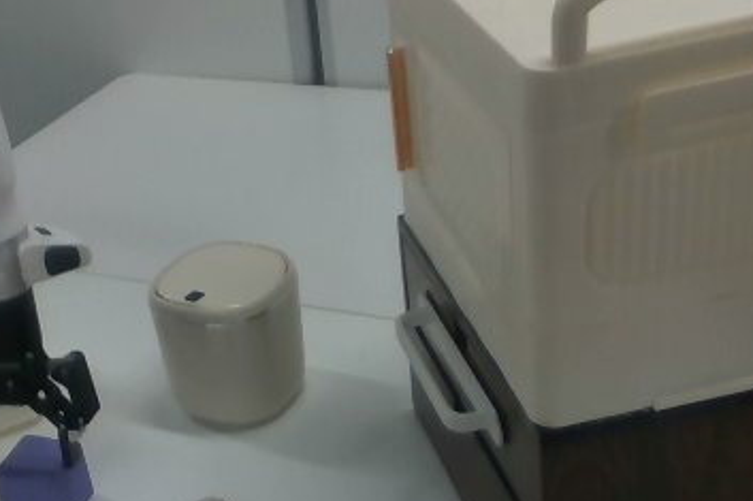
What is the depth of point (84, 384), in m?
1.089
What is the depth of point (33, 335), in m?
1.070
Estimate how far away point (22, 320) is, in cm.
105.5
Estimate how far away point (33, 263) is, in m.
1.039
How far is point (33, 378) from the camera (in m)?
1.083
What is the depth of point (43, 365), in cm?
108.2
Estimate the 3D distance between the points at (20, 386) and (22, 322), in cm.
5.8
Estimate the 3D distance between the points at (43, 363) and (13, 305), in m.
0.062
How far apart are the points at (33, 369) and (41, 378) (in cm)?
1.0
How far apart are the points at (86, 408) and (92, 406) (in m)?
0.017
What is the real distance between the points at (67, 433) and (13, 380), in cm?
6.7
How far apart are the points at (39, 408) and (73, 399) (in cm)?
3.1
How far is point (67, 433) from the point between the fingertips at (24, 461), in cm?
6.1
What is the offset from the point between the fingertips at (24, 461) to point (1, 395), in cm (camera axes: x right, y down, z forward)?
-1.2, -5.9, -4.2
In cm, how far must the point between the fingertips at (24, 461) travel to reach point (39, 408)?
7.5
